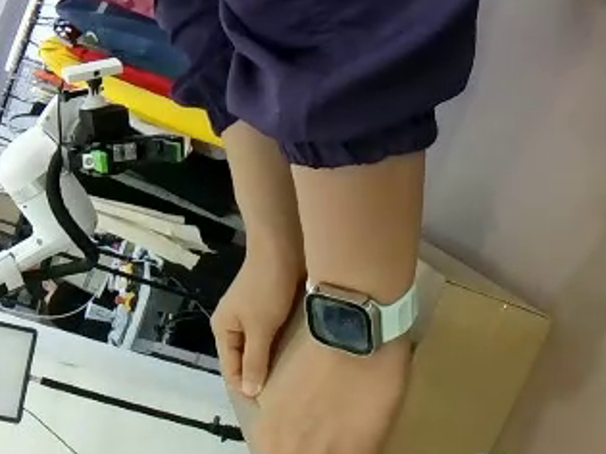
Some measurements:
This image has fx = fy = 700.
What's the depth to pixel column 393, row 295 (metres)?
0.37 meters.
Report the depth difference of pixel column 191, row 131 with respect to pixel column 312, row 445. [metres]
1.53 meters.
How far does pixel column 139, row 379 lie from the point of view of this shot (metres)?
2.11 meters.
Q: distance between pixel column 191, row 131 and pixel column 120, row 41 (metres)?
0.36 meters.
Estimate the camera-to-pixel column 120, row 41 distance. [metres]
1.95 meters.
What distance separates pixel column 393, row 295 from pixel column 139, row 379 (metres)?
1.89 meters.
